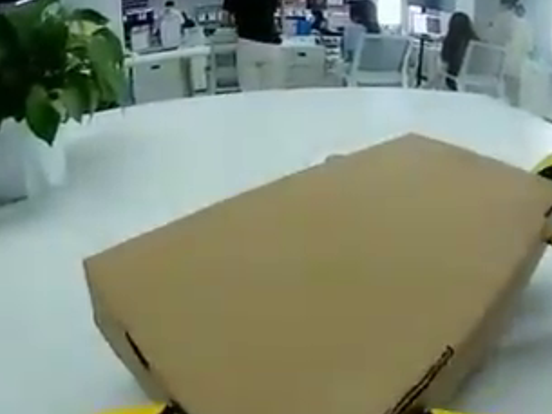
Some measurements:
Quick one: depth of the point at x=469, y=147 in centimeters? -> 59.3 cm
From where this photo was taken, how far away is the point at x=167, y=328 in centimeters? -> 12.7 cm
In the actual world, the point at x=167, y=328 is how far from the point at x=241, y=306 in centimeters? -> 2.8 cm
Which of the point at x=98, y=295 and the point at x=418, y=174 is at the greater distance from the camera? -> The point at x=418, y=174
Guess how far the point at x=268, y=109 is from the lens. Measure in centimeters. -> 84.0 cm
Based on this photo, what's the distance between the point at x=268, y=109 and the point at x=116, y=288 in centimeters? -> 73.9 cm
